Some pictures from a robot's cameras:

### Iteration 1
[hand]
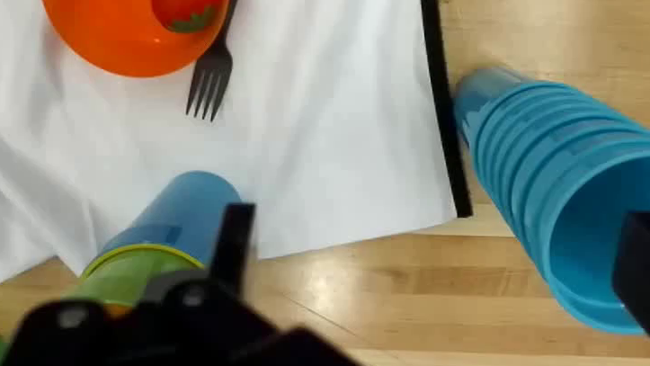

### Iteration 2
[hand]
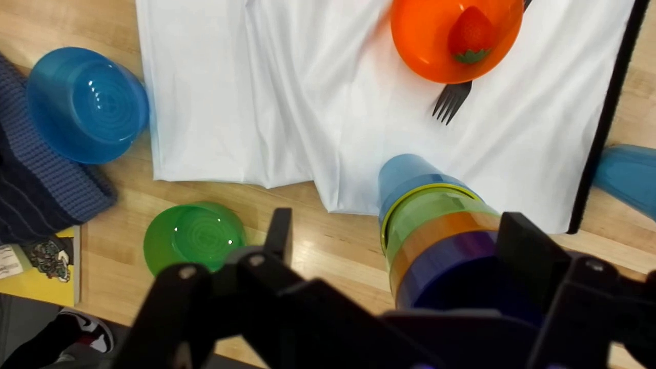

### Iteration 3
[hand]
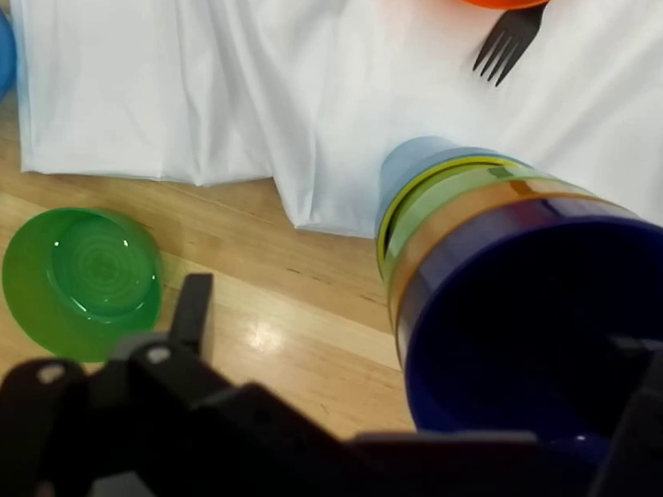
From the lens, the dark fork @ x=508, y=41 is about 38.7 cm away.
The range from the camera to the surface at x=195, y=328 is 12.3 cm.
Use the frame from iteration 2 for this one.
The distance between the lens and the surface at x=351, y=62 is 39.8 cm.
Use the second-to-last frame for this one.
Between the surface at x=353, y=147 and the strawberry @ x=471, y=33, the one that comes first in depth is the strawberry @ x=471, y=33.
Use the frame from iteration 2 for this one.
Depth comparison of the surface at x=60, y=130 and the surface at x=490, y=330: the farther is the surface at x=60, y=130.
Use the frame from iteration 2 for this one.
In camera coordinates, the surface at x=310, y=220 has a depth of 46.0 cm.
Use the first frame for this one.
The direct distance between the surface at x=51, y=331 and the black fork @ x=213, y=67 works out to 37.8 cm.
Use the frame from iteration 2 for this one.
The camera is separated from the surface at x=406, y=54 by 36.7 cm.
